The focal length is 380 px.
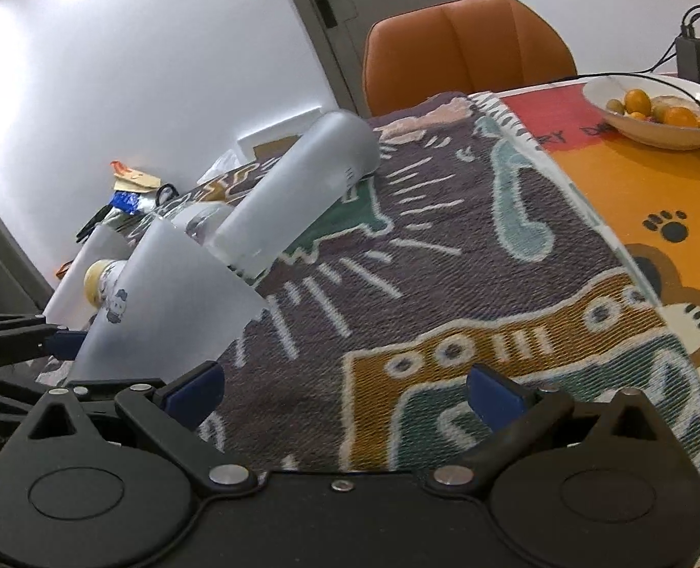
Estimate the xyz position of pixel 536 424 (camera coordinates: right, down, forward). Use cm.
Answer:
(4.0, 3.1, 7.2)

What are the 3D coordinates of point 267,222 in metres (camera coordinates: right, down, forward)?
(-0.069, -0.052, 0.311)

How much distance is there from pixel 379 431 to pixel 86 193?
2436 millimetres

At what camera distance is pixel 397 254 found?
28.4cm

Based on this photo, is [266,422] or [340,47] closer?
[266,422]

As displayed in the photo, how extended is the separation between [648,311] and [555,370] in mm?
59

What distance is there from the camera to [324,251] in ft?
1.053

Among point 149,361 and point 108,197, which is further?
point 108,197

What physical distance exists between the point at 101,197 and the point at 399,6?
193.9 cm

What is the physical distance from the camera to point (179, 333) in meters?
0.172

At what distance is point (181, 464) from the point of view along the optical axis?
57 mm

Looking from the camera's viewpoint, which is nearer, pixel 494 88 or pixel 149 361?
pixel 149 361

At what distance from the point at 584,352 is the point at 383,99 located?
2.179 ft

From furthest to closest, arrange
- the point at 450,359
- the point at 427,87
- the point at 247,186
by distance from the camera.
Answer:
the point at 427,87, the point at 247,186, the point at 450,359

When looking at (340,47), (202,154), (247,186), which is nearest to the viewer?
(247,186)

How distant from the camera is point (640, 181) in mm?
254

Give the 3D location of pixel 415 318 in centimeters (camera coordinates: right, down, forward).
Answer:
(4.0, 2.1, 22.9)

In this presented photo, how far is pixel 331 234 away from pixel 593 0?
1.043 metres

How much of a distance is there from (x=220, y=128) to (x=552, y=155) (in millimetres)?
1723

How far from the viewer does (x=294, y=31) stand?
1.399 metres

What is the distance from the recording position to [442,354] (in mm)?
199

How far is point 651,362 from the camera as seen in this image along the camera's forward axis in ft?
0.444

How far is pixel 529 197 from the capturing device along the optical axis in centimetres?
24.8
